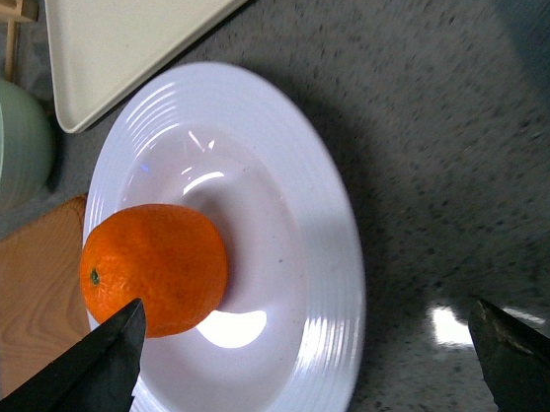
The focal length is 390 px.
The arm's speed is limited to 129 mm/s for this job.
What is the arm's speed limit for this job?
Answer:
129 mm/s
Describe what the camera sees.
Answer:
An orange fruit sits on a shiny white plate on a dark speckled surface. Part of a cream tray, a pale green rounded object and some wooden items are visible along the left and top edges. Dark gripper fingers show at the bottom corners.
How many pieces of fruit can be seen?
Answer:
There is one piece of fruit.
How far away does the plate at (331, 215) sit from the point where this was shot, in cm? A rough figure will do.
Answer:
About 15 cm.
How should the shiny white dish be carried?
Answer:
Keep it level and steady.
